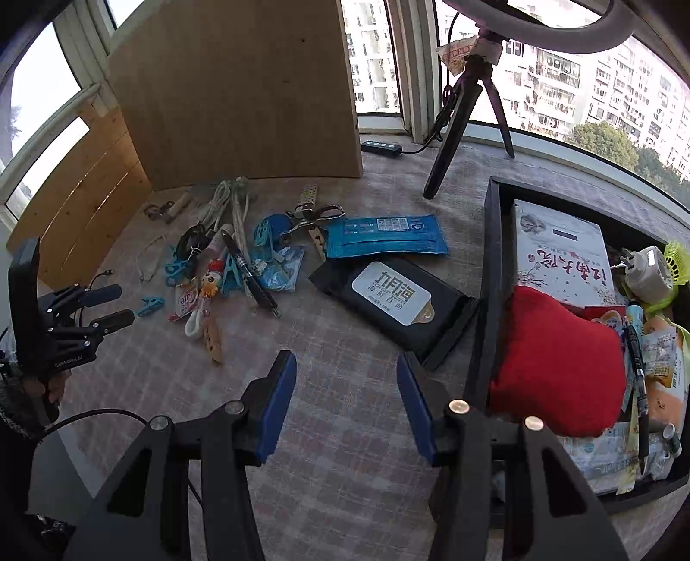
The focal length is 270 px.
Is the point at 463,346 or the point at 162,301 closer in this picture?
the point at 463,346

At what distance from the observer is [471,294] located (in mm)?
232

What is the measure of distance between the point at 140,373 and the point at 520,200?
50.3 cm

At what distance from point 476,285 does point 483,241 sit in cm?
5.8

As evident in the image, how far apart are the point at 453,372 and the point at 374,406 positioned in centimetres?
7.1

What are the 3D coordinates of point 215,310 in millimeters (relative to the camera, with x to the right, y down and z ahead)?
(-151, 26, 281)

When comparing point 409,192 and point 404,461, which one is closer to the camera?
point 404,461

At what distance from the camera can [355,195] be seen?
329 millimetres

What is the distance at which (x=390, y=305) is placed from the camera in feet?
0.751

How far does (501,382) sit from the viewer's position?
0.144 m

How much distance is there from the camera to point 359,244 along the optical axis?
0.263 m

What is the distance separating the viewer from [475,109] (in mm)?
334

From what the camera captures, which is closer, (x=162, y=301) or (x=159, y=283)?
(x=162, y=301)

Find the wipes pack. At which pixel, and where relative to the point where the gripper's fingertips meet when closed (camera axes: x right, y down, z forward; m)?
(393, 295), offset (0.041, -0.030, 0.105)

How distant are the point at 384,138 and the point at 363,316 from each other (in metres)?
0.317

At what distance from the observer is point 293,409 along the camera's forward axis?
0.690 feet

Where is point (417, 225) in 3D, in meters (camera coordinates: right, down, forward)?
(0.078, -0.068, 0.279)

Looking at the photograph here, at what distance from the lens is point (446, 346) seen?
8.05 inches
